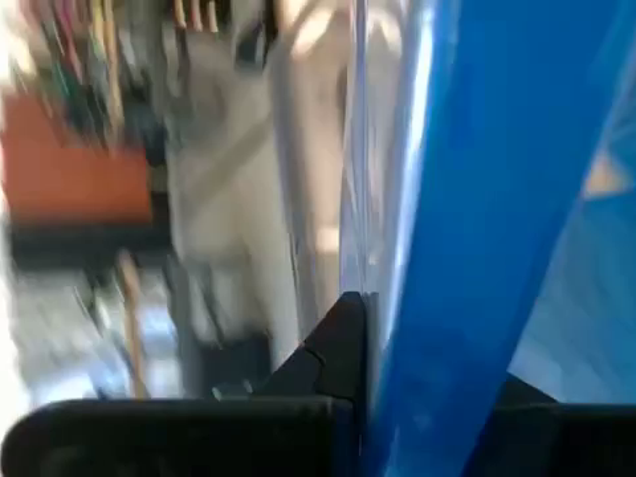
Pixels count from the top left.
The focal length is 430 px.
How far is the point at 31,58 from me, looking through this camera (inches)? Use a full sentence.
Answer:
From the viewpoint of this photo, the point at 31,58 is 111.1 inches away.
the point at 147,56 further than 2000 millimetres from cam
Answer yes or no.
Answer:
yes
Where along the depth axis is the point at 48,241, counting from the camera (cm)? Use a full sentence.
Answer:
The point at 48,241 has a depth from the camera of 291.8 centimetres.
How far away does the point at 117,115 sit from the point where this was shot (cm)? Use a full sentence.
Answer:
The camera sees the point at 117,115 at a depth of 300.5 centimetres.
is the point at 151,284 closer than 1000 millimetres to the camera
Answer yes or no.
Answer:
no
